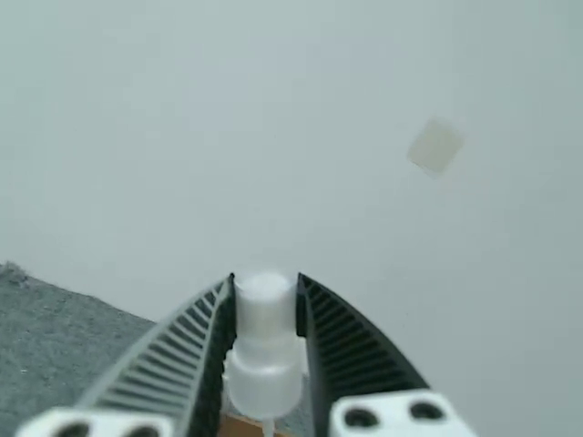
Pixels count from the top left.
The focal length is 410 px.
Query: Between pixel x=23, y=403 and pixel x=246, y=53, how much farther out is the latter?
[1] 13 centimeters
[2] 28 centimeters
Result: 1
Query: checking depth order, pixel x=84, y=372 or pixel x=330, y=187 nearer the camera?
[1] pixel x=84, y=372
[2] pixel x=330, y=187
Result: 1
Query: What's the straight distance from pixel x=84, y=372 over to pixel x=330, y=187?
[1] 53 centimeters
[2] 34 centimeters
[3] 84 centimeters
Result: 2
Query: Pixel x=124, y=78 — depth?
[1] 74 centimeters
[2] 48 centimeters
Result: 2
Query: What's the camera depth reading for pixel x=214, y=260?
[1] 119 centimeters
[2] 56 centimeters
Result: 2
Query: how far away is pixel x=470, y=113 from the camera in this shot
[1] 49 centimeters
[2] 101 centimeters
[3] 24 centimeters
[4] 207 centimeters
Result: 1
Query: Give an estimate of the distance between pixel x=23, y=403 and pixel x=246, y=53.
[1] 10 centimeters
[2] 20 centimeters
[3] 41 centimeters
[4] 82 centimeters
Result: 3
